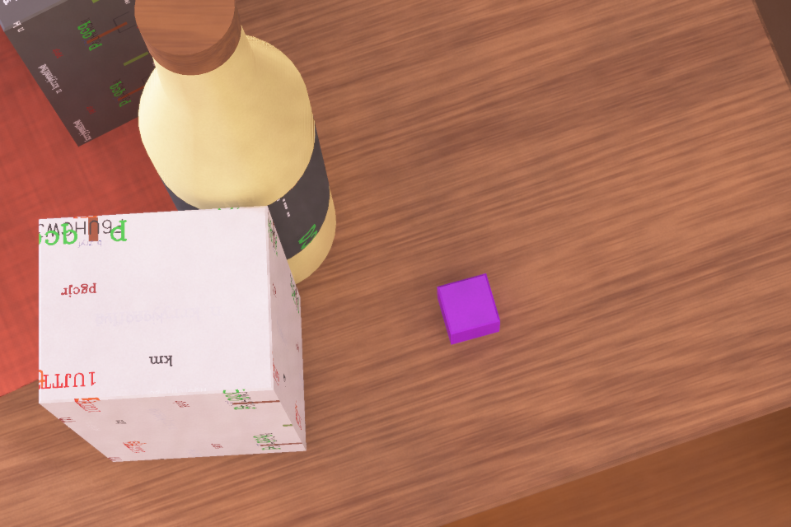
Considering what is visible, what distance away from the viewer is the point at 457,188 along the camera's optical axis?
2.478ft

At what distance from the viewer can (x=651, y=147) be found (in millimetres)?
757

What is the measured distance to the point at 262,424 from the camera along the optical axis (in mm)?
661

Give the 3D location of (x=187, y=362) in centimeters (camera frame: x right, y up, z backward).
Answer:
(-7.0, -3.4, -60.1)

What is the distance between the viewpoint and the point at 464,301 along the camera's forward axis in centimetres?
72.1

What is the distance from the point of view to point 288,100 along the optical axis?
603 mm

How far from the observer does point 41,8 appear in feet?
2.098

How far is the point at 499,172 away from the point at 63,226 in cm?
21.5

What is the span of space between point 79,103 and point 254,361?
0.178 metres

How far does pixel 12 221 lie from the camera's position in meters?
0.757

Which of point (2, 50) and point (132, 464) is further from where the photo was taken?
point (2, 50)

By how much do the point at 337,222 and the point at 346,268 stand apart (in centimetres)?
2.1

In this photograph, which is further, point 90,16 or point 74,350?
point 90,16

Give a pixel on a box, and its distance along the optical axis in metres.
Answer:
[171, 333], 0.603 metres

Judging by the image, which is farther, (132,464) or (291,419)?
(132,464)

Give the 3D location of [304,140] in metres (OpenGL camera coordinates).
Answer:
(-0.032, 0.043, -0.616)

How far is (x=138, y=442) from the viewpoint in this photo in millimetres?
686

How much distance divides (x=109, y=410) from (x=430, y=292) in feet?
0.572
